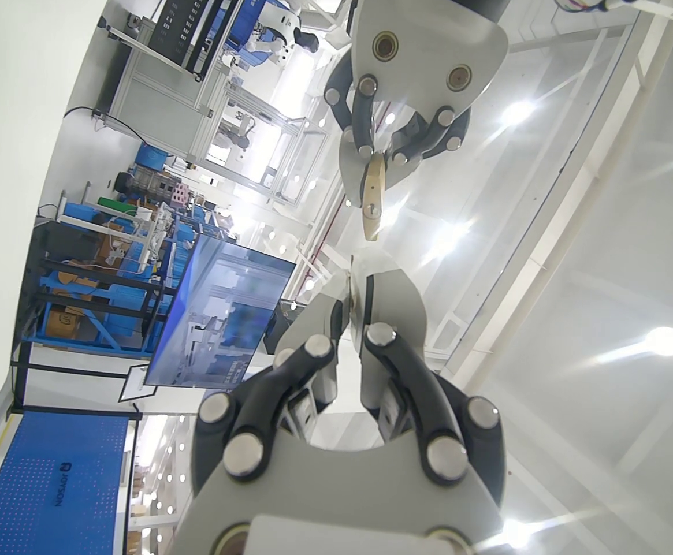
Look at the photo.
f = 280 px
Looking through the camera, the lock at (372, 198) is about 0.158 m away.
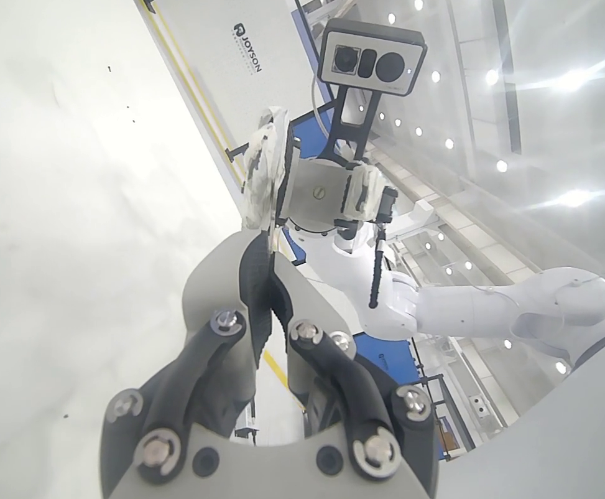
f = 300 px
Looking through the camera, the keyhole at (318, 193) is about 0.224 m away.
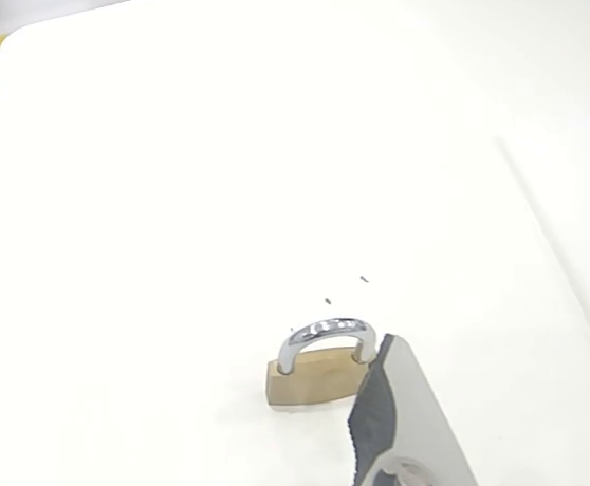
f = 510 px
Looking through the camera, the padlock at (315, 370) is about 0.215 m away.
